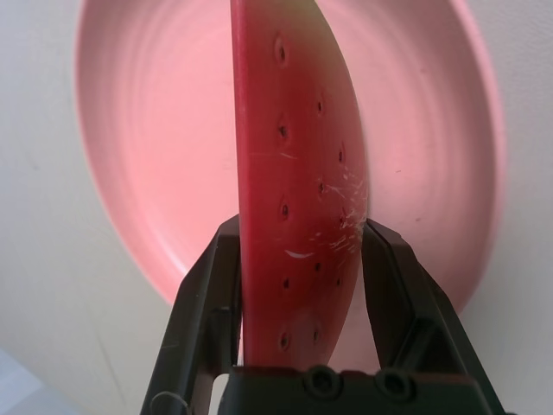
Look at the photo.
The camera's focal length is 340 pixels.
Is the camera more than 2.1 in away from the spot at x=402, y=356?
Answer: yep
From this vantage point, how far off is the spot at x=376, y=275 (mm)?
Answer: around 105 mm
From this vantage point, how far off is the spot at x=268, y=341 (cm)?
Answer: around 8.7 cm
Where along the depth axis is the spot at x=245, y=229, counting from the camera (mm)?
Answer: around 79 mm
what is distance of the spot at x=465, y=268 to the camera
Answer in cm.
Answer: around 12.4 cm
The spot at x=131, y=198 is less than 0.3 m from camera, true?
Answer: yep
